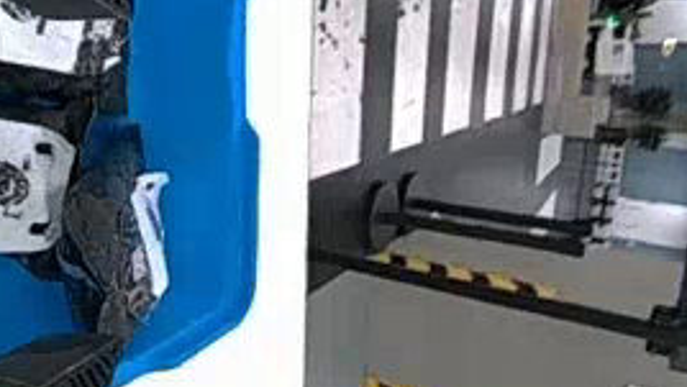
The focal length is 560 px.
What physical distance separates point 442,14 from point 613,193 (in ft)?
33.659

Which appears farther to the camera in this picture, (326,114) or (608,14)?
(608,14)

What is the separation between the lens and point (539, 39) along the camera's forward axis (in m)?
5.600

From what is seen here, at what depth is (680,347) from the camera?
1367mm

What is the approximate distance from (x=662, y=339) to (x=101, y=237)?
149.1cm

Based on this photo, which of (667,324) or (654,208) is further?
(654,208)

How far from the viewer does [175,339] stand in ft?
0.994

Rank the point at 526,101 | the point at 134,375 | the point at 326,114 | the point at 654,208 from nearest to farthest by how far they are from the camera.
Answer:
the point at 134,375 < the point at 326,114 < the point at 526,101 < the point at 654,208

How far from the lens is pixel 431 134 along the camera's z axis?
313.7 centimetres

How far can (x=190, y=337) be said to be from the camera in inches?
12.27

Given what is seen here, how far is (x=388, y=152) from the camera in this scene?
2.639 m

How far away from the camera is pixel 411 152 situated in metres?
2.913

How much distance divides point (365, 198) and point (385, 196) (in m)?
0.173

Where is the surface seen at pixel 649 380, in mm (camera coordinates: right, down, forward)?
(1161, 711, 2144)

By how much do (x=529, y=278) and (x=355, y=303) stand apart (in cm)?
77.2

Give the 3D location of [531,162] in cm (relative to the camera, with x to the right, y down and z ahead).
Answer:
(209.7, -34.8, 623.9)

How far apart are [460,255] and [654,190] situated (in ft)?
35.122

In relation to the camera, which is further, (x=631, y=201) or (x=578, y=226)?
(x=631, y=201)

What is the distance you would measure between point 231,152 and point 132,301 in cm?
10.7

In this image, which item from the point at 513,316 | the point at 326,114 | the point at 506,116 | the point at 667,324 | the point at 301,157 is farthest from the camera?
the point at 506,116

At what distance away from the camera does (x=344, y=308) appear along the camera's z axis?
2.454 metres

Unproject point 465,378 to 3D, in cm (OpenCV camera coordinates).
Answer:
(54.1, 82.4, 251.1)

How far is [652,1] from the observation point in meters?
9.070
